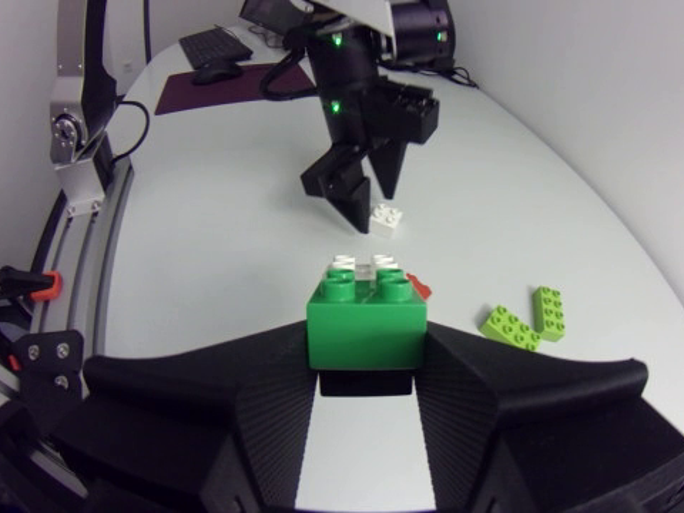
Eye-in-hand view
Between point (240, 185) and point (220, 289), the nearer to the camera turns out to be point (220, 289).
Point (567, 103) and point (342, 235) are 660 mm apart.
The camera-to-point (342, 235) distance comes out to 369 mm.
